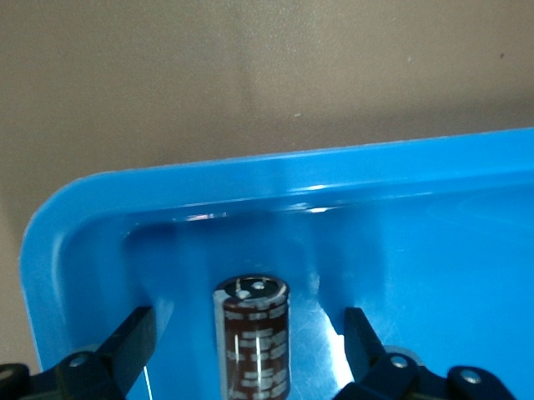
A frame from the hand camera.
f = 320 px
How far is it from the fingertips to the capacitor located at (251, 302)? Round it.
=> Measured from the fingertips, the capacitor located at (251, 302) is 5 cm away.
